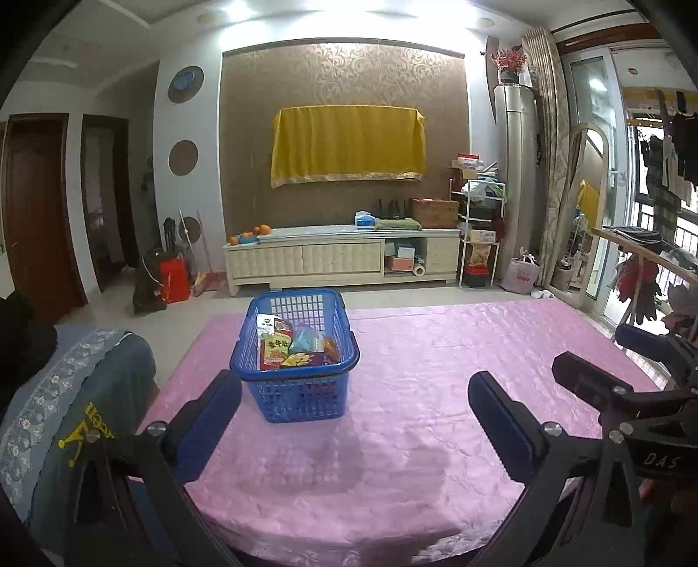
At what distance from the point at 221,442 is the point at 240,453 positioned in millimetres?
41

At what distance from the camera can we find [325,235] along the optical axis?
5.754ft

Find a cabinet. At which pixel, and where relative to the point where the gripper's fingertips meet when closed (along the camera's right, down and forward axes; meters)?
(340,257), offset (-0.087, -0.276, 1.704)

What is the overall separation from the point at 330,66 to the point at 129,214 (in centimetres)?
296.3

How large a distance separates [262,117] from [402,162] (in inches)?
45.65

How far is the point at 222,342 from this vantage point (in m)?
0.59

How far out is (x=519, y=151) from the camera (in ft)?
5.08

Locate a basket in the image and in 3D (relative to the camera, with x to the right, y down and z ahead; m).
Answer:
(297, 358), at (-0.099, 0.115, 0.455)

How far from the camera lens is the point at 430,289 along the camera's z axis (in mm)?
1908

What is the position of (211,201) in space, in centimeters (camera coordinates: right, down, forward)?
(-115.3, -74.6, 186.5)

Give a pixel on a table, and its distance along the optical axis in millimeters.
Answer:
(415,393), 443 millimeters

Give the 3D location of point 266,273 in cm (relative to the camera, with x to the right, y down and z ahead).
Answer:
(-61.8, -14.0, 182.2)

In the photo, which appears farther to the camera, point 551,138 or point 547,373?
point 551,138

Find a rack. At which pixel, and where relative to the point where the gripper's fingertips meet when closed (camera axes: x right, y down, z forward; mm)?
(465, 243), offset (826, -402, 1696)

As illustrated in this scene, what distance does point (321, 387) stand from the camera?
0.35 m

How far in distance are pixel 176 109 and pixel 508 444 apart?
2641 mm

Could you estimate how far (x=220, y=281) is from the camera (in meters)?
2.10

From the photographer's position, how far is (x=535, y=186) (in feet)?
5.42

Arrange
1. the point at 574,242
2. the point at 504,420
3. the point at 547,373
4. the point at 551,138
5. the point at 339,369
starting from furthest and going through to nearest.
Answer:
the point at 574,242 → the point at 551,138 → the point at 547,373 → the point at 339,369 → the point at 504,420

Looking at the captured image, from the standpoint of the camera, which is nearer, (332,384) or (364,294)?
(332,384)

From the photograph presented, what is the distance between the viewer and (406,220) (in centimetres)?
184.8

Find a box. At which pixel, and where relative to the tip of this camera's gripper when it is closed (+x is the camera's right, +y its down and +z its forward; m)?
[434,212], offset (0.592, -0.624, 1.696)
